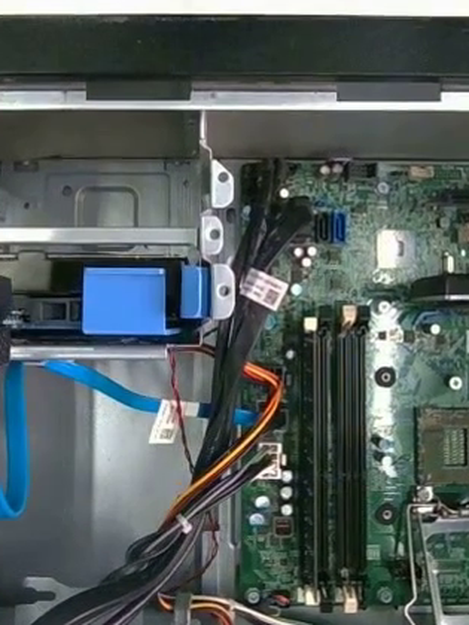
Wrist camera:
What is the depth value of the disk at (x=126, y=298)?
~187 millimeters
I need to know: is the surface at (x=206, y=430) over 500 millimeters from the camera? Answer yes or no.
no
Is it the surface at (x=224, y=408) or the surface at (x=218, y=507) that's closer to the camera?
the surface at (x=224, y=408)
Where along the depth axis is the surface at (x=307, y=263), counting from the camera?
~322 millimeters
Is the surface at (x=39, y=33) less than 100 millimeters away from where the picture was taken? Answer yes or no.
no
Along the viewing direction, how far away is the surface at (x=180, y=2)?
~347 millimeters
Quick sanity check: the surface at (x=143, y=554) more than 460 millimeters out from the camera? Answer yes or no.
no
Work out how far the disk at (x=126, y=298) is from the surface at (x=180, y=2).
~244 millimeters
